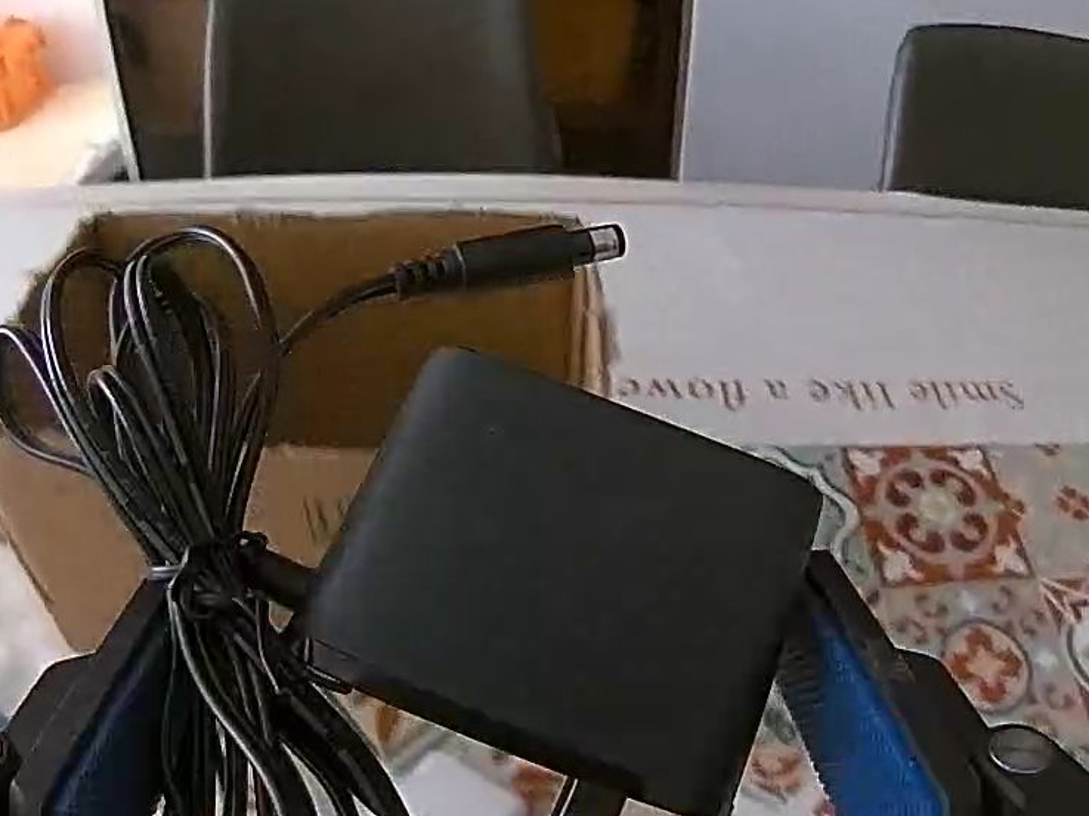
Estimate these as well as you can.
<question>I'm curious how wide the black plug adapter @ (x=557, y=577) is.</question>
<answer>Around 0.051 m, I'd say.</answer>
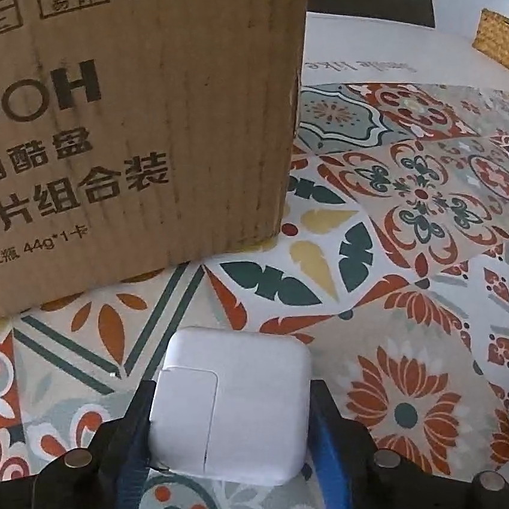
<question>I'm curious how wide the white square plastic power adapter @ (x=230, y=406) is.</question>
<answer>Around 0.041 m, I'd say.</answer>
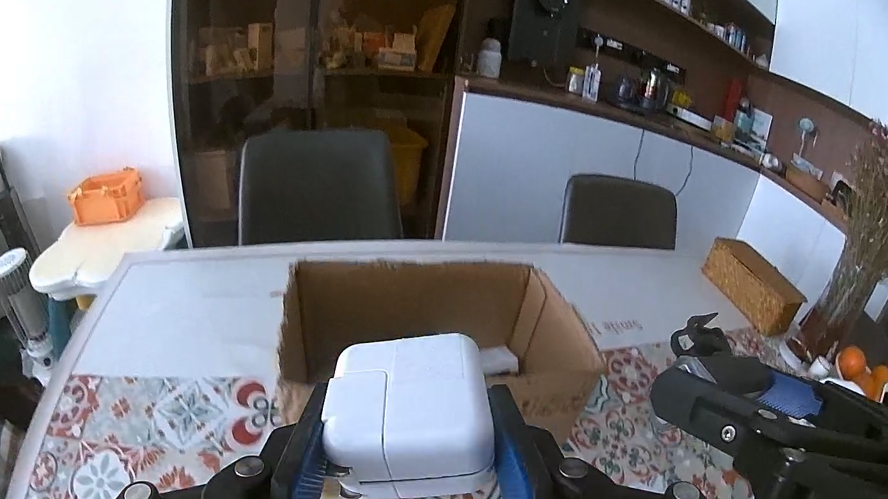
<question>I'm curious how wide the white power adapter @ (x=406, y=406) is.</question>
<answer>Around 0.040 m, I'd say.</answer>
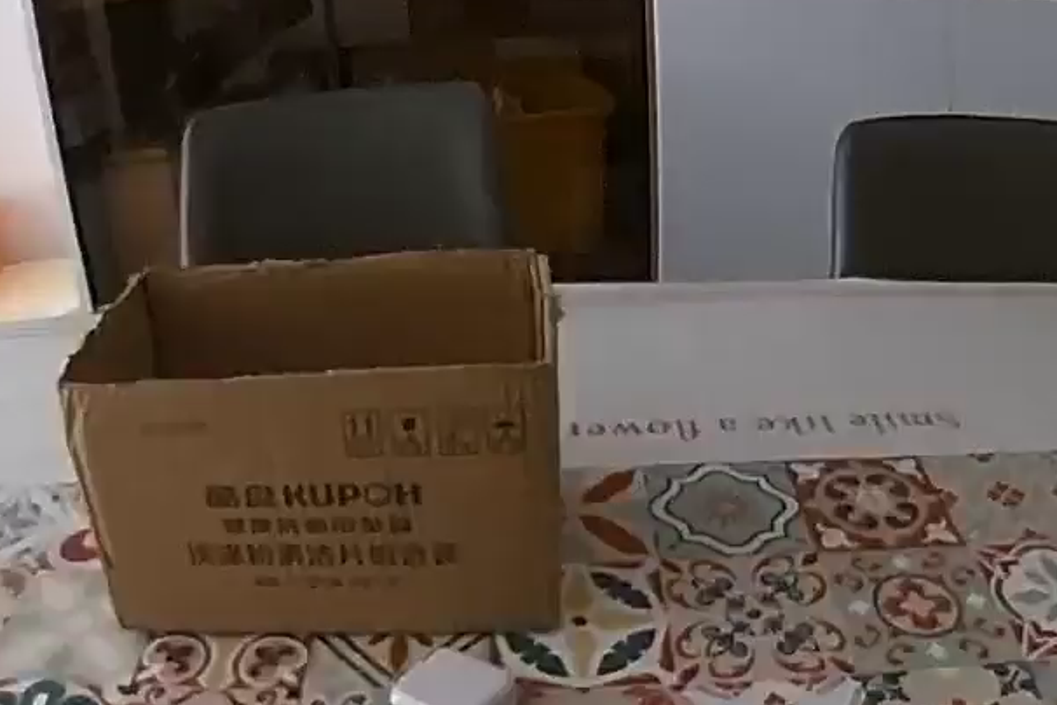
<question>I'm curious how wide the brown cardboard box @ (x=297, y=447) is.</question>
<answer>Around 0.229 m, I'd say.</answer>
